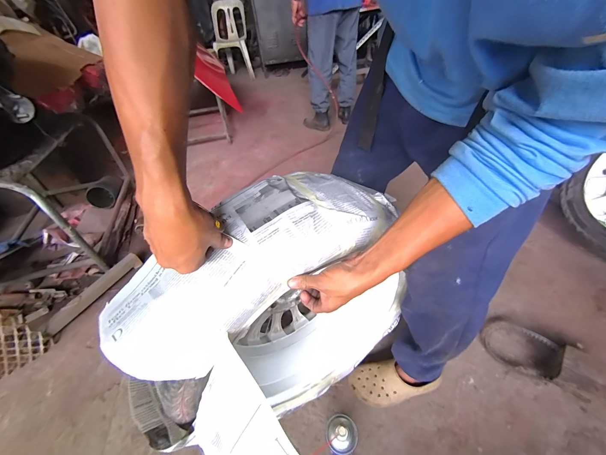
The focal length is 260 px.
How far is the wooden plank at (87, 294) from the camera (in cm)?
106.4
